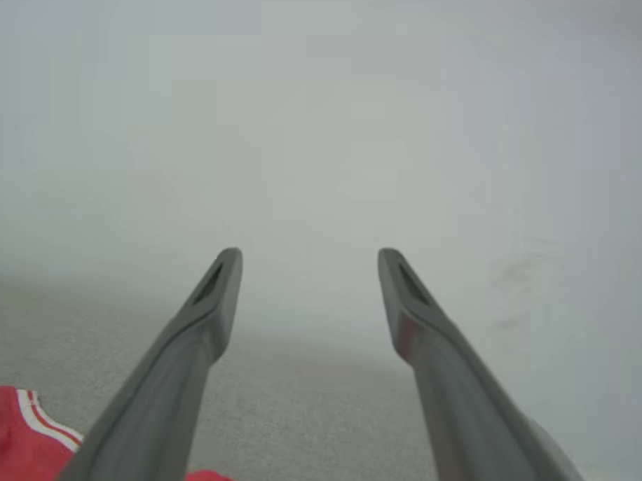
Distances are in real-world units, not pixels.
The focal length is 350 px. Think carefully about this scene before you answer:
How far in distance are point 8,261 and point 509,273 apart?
87.8 cm

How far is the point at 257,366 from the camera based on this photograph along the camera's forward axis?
0.377 metres

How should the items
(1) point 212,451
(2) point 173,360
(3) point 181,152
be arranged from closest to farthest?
(2) point 173,360, (1) point 212,451, (3) point 181,152

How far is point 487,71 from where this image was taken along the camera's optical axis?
453 millimetres

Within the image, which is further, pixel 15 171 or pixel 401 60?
pixel 15 171

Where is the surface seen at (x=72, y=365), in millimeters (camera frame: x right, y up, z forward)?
(-243, -122, 314)

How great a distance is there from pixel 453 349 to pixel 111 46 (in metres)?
0.605

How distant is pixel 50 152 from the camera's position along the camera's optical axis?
52.3cm

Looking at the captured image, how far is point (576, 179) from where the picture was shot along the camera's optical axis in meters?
0.489

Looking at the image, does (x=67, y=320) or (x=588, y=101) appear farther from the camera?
(x=588, y=101)

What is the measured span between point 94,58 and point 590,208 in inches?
30.01

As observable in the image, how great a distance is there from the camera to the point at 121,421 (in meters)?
0.056

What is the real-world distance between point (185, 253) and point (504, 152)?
1.680 ft

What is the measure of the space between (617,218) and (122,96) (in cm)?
75.6

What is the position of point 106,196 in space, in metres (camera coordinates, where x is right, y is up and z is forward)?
(-0.355, 0.073, 0.539)

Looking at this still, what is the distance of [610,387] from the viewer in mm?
591

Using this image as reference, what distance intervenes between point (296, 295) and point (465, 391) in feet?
1.698

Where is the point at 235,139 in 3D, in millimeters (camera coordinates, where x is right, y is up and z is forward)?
(-129, 151, 500)

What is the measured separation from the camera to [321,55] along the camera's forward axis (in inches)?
18.07

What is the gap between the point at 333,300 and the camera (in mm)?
570

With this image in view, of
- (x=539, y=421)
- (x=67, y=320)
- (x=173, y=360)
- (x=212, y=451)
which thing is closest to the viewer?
(x=173, y=360)

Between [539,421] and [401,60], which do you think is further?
[539,421]

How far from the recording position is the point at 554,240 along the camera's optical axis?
1.699 ft
